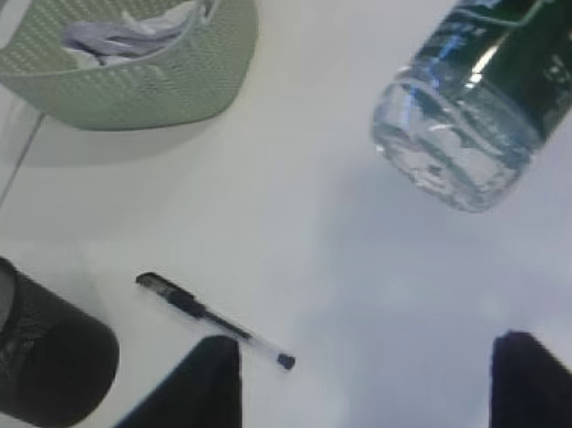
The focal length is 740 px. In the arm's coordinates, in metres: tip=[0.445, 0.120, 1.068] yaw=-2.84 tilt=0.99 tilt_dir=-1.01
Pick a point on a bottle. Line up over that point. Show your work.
Bottle: pixel (465, 117)
Going straight down, the gripper lands: below the picture
Offset right in the picture ≈ 0.007 m
Offset up in the picture ≈ 0.105 m
Picture right, in the arm's axes = (cos(yaw), sin(yaw)) = (cos(-2.84), sin(-2.84)) = (-0.955, -0.297)
Picture up, in the arm's axes = (-sin(yaw), cos(yaw)) = (0.297, -0.955)
Move = offset right * picture right + offset up * picture up = 0.007 * (-0.955, -0.297) + 0.105 * (0.297, -0.955) = (0.024, -0.102) m
Goal = tip + move = (0.445, 0.120) + (0.024, -0.102) = (0.469, 0.018) m
Distance to move = sqrt(0.024^2 + (-0.102)^2) = 0.105 m
Lined up before moving (within 0.02 m)? 0.105 >= 0.02, so no
